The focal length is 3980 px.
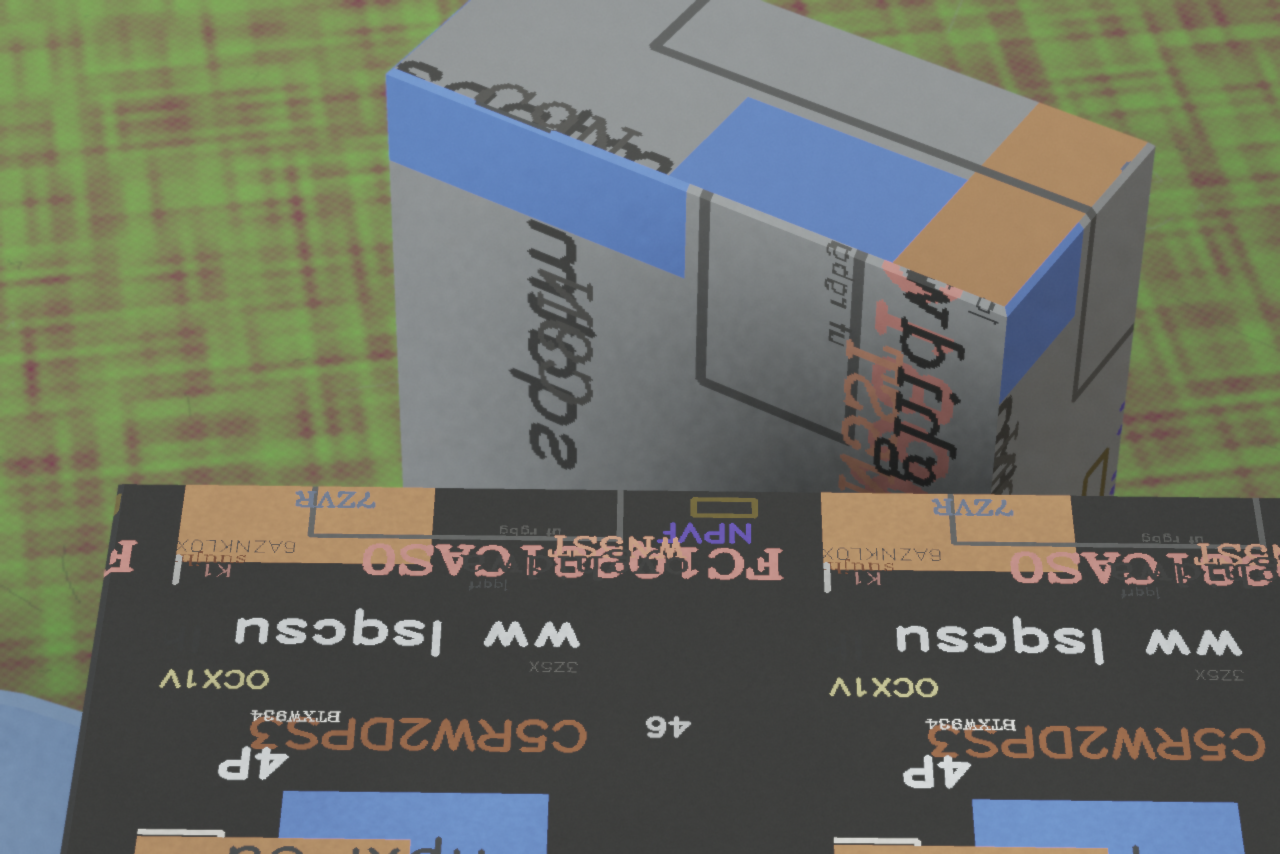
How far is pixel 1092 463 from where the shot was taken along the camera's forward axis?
1.770ft

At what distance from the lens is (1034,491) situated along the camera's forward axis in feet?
1.71

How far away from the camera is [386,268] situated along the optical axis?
773mm

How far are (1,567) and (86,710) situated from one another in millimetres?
326

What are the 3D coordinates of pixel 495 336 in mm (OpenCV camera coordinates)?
(-20, -12, 542)

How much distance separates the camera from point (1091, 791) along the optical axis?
0.38 metres

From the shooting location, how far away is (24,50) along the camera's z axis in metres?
0.82

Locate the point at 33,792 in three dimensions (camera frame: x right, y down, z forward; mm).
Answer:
(-97, 58, 636)

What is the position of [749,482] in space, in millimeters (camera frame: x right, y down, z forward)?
(15, 7, 530)

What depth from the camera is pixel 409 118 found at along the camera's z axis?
20.69 inches

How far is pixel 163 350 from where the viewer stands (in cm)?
75.4

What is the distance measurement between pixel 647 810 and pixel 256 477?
1.170 ft

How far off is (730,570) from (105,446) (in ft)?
1.14

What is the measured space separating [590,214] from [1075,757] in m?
0.15

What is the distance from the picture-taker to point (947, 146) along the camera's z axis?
511mm

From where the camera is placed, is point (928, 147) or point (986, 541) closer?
point (986, 541)

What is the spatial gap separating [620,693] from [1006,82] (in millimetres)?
447

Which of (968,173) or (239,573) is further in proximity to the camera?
(968,173)

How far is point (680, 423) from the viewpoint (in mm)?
531

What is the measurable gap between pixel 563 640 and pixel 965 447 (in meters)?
0.12

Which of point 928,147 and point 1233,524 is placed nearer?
point 1233,524
